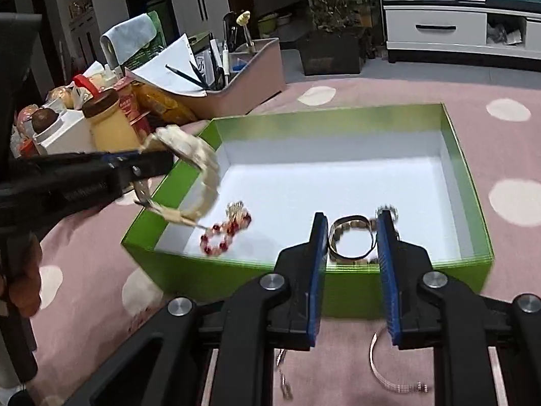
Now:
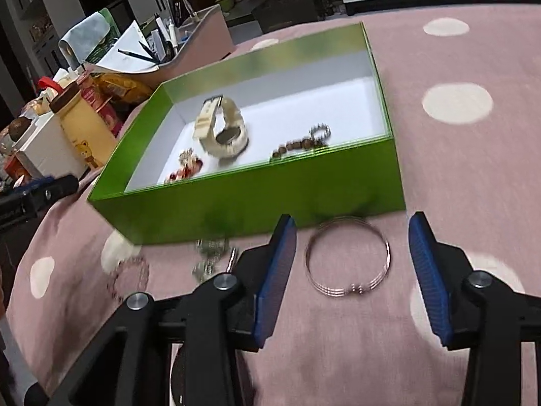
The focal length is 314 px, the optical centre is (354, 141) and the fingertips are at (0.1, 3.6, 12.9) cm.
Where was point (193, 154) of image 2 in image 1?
[243, 208]
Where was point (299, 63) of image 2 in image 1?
[368, 130]
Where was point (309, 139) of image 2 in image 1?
[376, 221]
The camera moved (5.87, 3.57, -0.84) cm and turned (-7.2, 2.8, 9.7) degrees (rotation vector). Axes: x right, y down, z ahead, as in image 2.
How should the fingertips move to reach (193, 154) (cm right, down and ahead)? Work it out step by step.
In image 1: (243, 208)
Lens distortion: too large to triangulate
Depth by eye ≈ 31.0 cm
Right of the camera ≈ -17.6 cm
Down from the camera ≈ 1.3 cm
Offset = (right, down, depth) − fingertips = (-17.6, 1.3, 31.0) − (0.1, 3.6, 12.9) = (-17.7, -2.3, 18.1) cm
Between the fingers? no
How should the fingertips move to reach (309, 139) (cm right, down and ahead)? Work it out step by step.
In image 1: (376, 221)
Lens distortion: small
Corrected for the turn = (376, 221) rotated by (7.2, -2.8, -9.7) degrees = (370, 177)
Disparity in x = 370 − 309 = 61 px
Pixels from centre = 370 − 354 = 16 px
Depth = (focal length × move right − pixels from centre × move ahead) ÷ disparity = (314 × 5.87 − 16 × (-0.84)) ÷ 61 = (1843.18 − (-13.44)) ÷ 61 = 1856.62 ÷ 61 = 30.4 cm
Right of the camera = (x − centre x) × depth ÷ focal length = (309 − 354) × 30.4 ÷ 314 = -4.4 cm
Down from the camera = (y − centre y) × depth ÷ focal length = (139 − 141) × 30.4 ÷ 314 = -0.2 cm
Offset = (right, down, depth) − fingertips = (-4.4, -0.2, 30.4) − (0.1, 3.6, 12.9) = (-4.5, -3.8, 17.5) cm
Between the fingers? no
